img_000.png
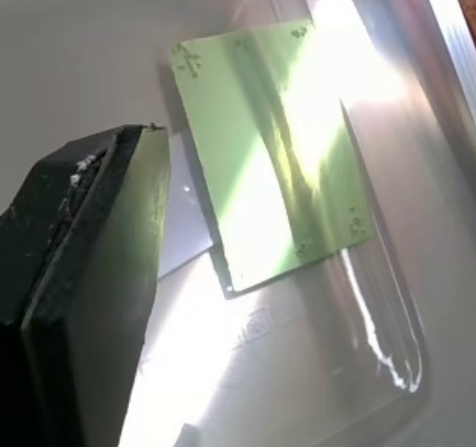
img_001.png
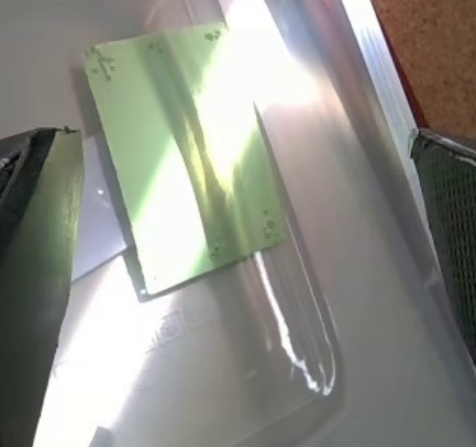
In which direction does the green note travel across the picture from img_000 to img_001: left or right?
left

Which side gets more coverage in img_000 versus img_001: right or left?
left

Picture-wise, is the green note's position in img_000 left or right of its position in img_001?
right

